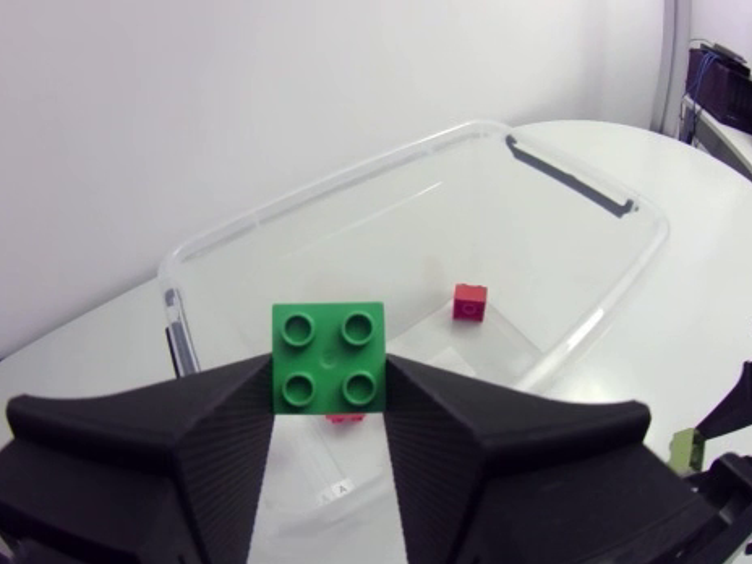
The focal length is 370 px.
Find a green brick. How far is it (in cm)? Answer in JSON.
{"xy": [329, 357], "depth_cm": 10.0}
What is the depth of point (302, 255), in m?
0.257
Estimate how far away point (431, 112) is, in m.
0.559
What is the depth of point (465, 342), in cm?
32.8
